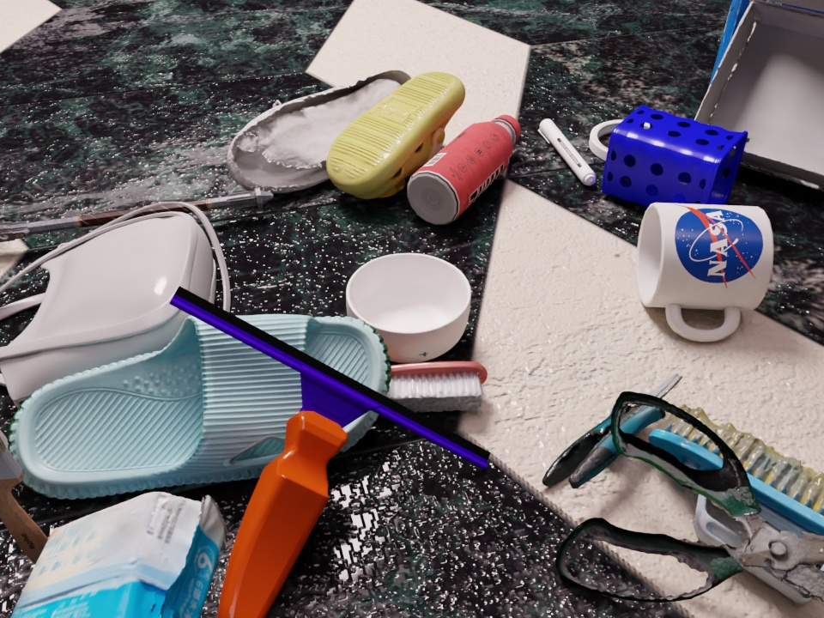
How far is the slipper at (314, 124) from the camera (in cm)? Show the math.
Opposite edges: (243, 127), (409, 78)
True span across the line of sight ≈ 19.4 cm
Apparent span = √((409 - 243)² + (127 - 78)²) = 173 px
Focal length ≈ 790 px
Depth = focal length × true span / apparent span = 790 × 19.4 / 173 = 88.6 cm
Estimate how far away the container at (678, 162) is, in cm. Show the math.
Opposite edges: (589, 139), (736, 177)
True span across the line of sight ≈ 15.7 cm
Apparent span = √((736 - 589)² + (177 - 139)²) = 152 px
Depth = focal length × true span / apparent span = 790 × 15.7 / 152 = 81.6 cm
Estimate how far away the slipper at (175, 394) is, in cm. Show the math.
Opposite edges: (11, 425), (388, 382)
True span across the line of sight ≈ 26.7 cm
Apparent span = √((388 - 11)² + (425 - 382)²) = 379 px
Depth = focal length × true span / apparent span = 790 × 26.7 / 379 = 55.7 cm
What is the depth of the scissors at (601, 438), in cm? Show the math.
Opposite edges: (545, 485), (681, 378)
True span across the line of sight ≈ 12.8 cm
Apparent span = √((681 - 545)² + (485 - 378)²) = 173 px
Depth = focal length × true span / apparent span = 790 × 12.8 / 173 = 58.5 cm
